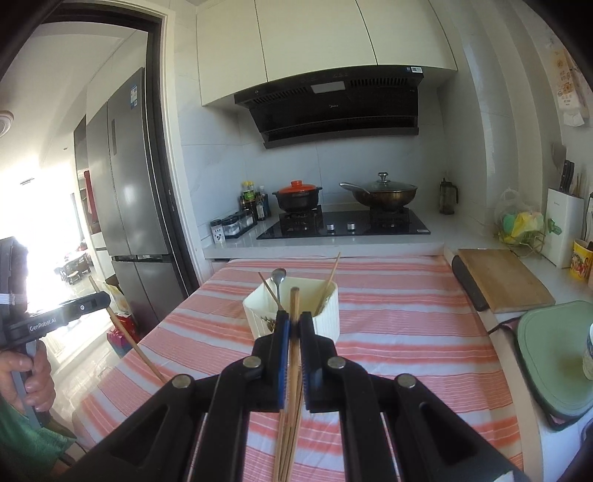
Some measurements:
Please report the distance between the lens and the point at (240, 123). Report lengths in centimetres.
128.5 centimetres
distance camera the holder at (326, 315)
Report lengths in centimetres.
38.3 centimetres
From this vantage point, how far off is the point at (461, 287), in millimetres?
519 millimetres
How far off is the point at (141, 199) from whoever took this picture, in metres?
0.957 metres
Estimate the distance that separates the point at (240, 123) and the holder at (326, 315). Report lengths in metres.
1.385 metres
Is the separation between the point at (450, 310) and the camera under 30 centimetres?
no
